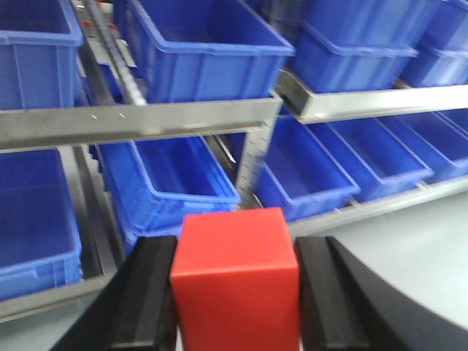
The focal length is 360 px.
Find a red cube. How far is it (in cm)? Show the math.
Pixel: (235, 274)
Endpoints: (171, 279), (298, 279)
Span in the image = 298 - 171 = 127 px
True span ≈ 3.2 cm
Distance = focal length * true span / span in the image = 360 * 3.2 / 127 = 9.1 cm
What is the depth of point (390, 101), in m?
1.23
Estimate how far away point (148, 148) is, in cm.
146.3
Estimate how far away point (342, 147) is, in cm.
161.4
